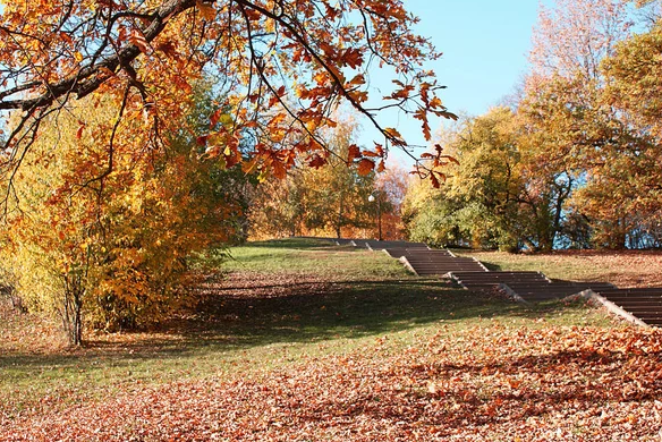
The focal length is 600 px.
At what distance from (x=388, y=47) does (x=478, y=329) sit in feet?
17.6

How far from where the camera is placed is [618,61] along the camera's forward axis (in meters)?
14.4

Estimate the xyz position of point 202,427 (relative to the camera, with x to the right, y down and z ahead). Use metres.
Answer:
(-1.34, 2.16, 6.23)

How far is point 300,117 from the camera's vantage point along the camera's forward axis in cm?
370

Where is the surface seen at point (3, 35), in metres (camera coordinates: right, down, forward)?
(-3.31, -1.88, 6.06)

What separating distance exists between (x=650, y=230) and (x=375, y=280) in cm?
1628

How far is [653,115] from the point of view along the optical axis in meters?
14.7

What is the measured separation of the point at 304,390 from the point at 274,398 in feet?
1.41

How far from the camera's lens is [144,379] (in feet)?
31.8

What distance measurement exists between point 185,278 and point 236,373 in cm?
490

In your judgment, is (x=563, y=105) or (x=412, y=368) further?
(x=563, y=105)

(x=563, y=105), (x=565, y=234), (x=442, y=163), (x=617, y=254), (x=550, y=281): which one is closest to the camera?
(x=442, y=163)

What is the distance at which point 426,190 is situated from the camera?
98.3 ft

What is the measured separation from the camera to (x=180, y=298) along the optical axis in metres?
14.5

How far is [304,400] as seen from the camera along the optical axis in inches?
270

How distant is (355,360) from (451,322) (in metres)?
4.05

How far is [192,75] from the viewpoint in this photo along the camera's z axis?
655 centimetres

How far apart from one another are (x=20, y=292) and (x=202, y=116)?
7328 millimetres

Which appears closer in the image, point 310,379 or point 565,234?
point 310,379

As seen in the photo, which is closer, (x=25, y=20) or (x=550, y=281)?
(x=25, y=20)

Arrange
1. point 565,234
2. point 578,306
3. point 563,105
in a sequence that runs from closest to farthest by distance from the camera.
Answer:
point 578,306 → point 563,105 → point 565,234

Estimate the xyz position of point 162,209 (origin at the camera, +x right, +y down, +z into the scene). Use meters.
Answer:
(-3.60, -0.26, 12.80)

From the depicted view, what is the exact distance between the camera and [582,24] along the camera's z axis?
28.4m
